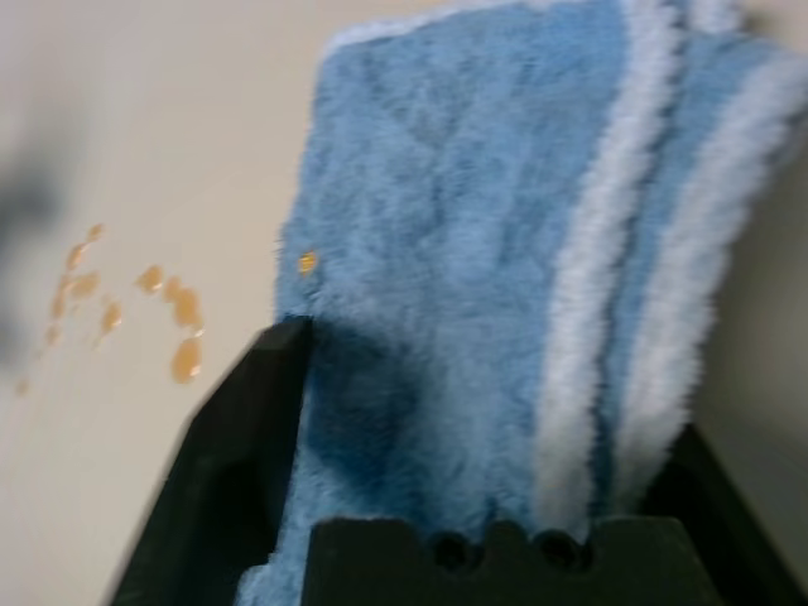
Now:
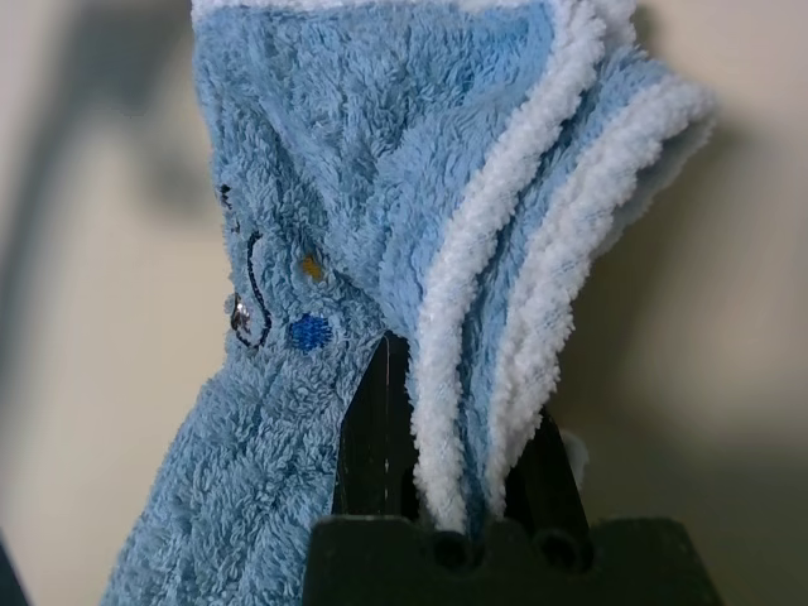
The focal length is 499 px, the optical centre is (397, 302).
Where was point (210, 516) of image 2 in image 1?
out of view
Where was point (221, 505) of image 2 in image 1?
out of view
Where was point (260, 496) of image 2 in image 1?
out of view
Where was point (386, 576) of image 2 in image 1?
on the gripper
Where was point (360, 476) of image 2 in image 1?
on the gripper
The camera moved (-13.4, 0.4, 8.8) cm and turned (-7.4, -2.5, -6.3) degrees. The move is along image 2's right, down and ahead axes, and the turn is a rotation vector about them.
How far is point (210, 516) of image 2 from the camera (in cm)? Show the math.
Same point in image 1: out of view, so can't triangulate
Estimated depth ≈ 11.0 cm
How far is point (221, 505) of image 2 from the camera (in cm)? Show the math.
Same point in image 1: out of view, so can't triangulate
Estimated depth ≈ 11.1 cm
